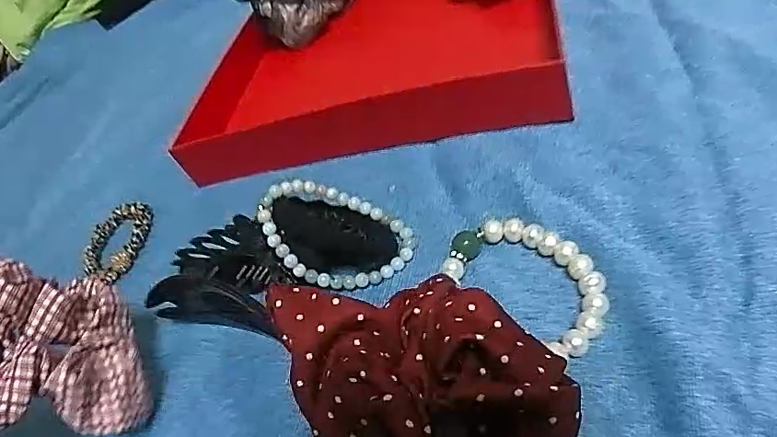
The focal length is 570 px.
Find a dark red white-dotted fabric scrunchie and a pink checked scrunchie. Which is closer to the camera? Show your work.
Dark red white-dotted fabric scrunchie: at (413, 359), depth: about 12.3 cm
Pink checked scrunchie: at (71, 350), depth: about 20.9 cm
Depths: 12.3 < 20.9
Closer: dark red white-dotted fabric scrunchie
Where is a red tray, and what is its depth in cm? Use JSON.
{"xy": [413, 63], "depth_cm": 33.6}
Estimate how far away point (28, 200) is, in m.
0.440
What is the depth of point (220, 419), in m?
0.225
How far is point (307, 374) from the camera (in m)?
0.129
